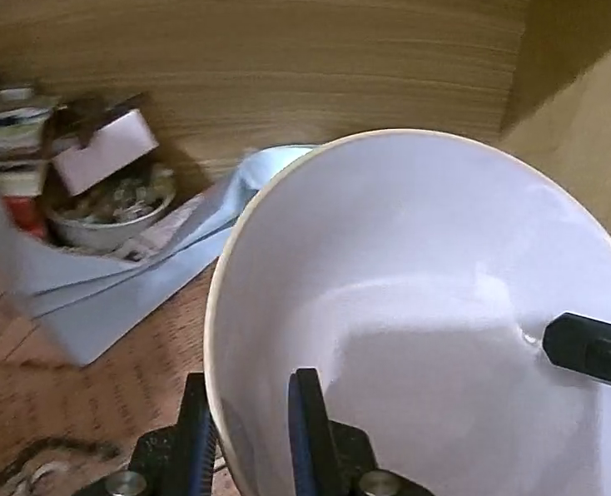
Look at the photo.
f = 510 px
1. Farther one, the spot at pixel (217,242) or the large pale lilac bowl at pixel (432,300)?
It's the spot at pixel (217,242).
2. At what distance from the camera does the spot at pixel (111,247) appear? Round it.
I'd estimate 36 centimeters.
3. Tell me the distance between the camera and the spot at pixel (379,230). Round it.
Estimated at 18 centimeters.
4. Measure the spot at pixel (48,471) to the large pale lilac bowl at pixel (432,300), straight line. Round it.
That's roughly 20 centimeters.
